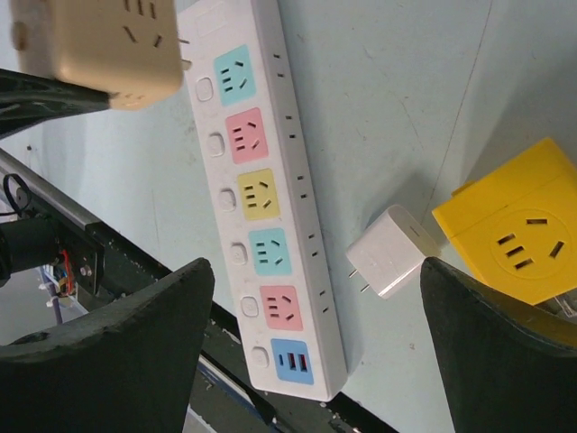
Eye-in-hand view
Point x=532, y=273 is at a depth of 0.157 meters.
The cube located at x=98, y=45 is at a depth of 0.171 meters.
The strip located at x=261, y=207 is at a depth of 0.279 meters.
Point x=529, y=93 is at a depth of 0.194 meters.
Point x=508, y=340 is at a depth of 0.075 meters.
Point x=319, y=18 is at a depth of 0.258 meters.
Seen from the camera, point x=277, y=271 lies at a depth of 0.281 meters.
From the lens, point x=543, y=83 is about 0.190 meters away.
